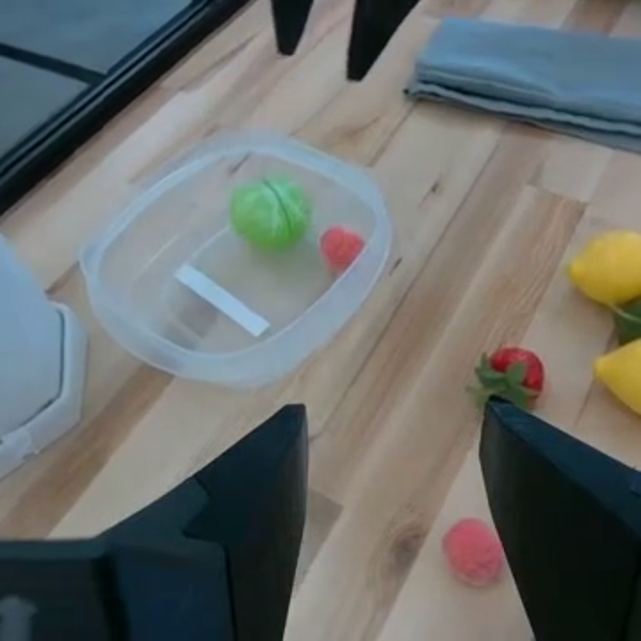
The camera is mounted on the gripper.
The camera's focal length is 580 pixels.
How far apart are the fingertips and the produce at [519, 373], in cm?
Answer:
20.4 centimetres.
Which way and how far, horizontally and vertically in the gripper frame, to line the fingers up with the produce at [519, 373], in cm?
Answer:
8.3 centimetres to the right / 6.8 centimetres down.
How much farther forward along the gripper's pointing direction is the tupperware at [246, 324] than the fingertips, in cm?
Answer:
24.5 centimetres.
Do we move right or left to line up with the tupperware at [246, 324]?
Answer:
Left.
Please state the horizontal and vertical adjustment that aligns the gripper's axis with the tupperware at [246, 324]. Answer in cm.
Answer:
6.8 centimetres to the left / 6.8 centimetres down.
